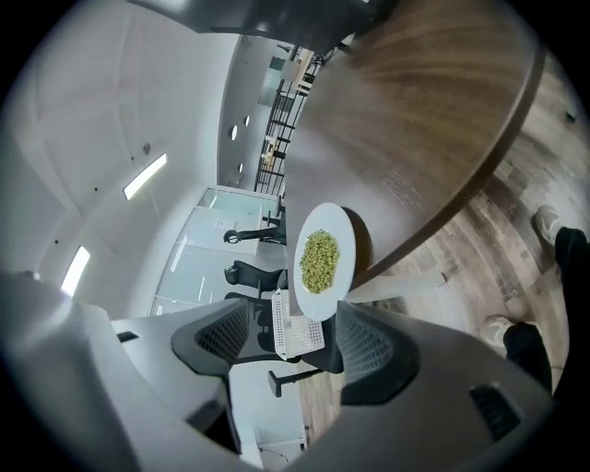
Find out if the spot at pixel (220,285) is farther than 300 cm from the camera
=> no
